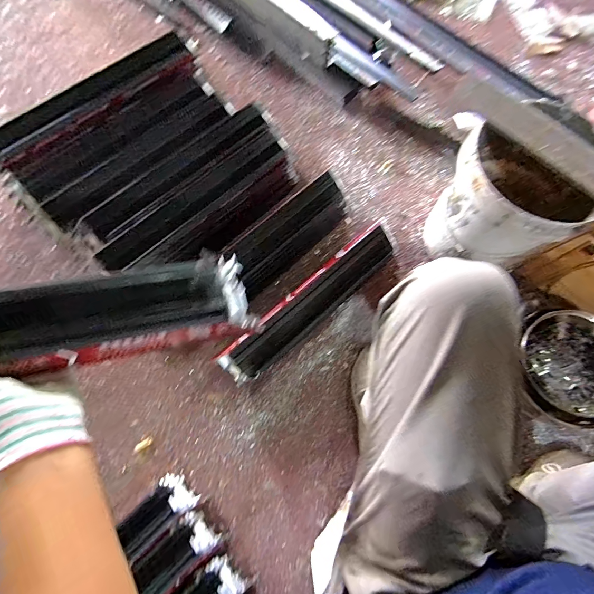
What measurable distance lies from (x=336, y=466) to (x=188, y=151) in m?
0.849

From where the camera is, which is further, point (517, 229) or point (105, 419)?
point (105, 419)

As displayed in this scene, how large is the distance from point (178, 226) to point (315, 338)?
42.6cm

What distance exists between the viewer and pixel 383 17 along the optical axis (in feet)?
4.162

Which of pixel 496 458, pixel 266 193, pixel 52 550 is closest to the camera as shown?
pixel 52 550

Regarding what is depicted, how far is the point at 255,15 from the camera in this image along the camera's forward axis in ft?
3.626

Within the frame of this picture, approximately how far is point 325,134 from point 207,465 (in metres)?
1.010

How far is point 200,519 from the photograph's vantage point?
0.693 metres

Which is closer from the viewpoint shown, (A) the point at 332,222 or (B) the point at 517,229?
(B) the point at 517,229

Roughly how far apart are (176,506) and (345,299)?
585mm

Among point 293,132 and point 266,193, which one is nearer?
point 266,193

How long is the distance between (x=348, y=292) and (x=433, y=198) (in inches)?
16.54

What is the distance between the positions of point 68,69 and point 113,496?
1397 millimetres

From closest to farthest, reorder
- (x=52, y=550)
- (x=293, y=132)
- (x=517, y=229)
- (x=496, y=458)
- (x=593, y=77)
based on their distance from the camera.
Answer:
(x=52, y=550) → (x=496, y=458) → (x=517, y=229) → (x=293, y=132) → (x=593, y=77)

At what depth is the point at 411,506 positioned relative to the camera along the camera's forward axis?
28.7 cm

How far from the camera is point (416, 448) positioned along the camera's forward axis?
29.4 cm

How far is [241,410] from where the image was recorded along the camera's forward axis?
776 mm

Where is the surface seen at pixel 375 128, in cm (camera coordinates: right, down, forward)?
(26.3, -55.7, 108.7)

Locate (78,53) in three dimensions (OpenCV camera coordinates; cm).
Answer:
(-78.8, -88.4, 122.9)

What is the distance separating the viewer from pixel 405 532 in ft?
0.946

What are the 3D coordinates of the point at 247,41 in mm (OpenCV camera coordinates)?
(-171, -887, 1164)

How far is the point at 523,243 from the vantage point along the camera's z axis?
2.072 ft

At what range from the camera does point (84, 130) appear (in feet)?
2.825
